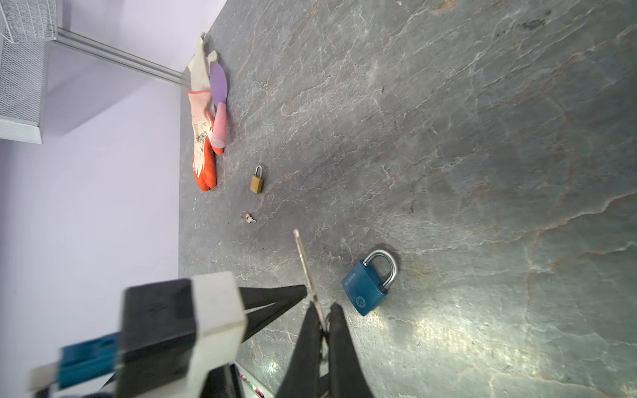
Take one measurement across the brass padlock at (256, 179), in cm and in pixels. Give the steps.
Real size ≈ 4.5 cm
Opposite edges: (254, 193), (260, 165)
Size in the image = √((260 - 254)² + (193 - 165)²) = 29 px
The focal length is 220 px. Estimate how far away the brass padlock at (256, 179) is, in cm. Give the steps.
Depth = focal length × real size / size in the image = 220 × 4.5 / 29 = 34.1 cm
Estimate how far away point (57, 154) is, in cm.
58.6
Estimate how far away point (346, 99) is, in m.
0.255
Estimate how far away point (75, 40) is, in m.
0.619
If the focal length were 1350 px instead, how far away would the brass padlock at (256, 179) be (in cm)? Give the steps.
Depth = focal length × real size / size in the image = 1350 × 4.5 / 29 = 209.5 cm
